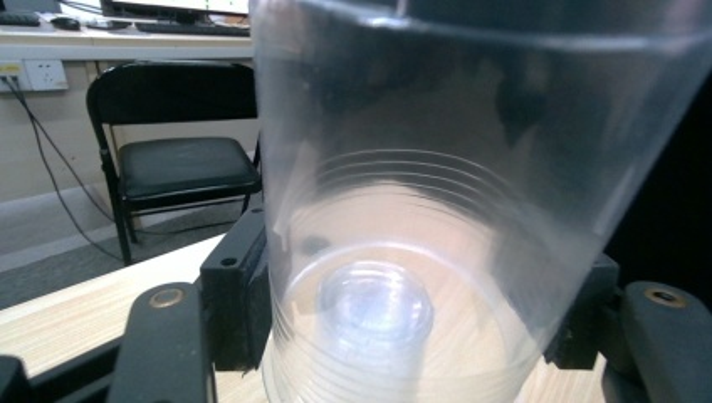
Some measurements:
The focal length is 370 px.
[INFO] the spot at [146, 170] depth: 106 centimetres.
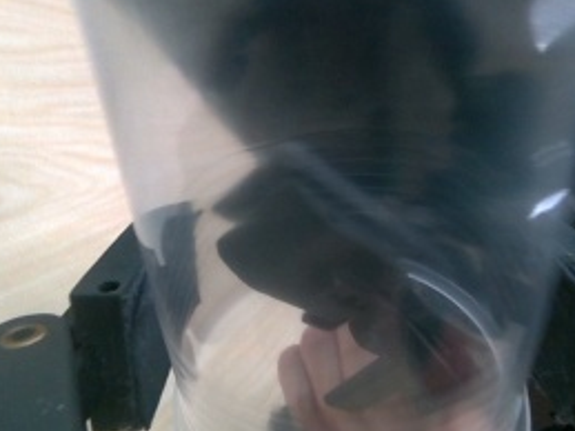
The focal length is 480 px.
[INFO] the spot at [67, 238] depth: 25 centimetres.
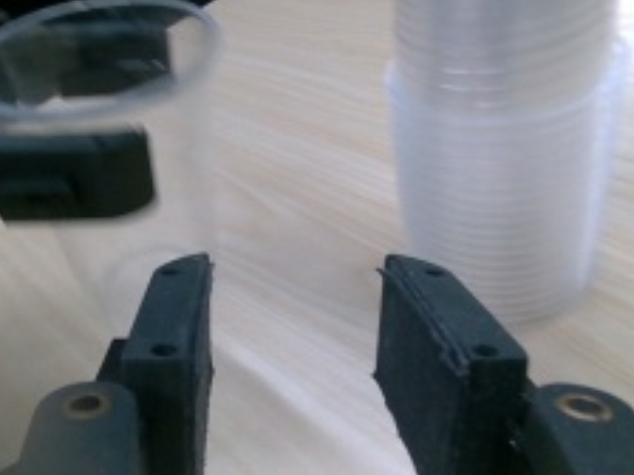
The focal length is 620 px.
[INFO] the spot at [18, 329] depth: 29 centimetres.
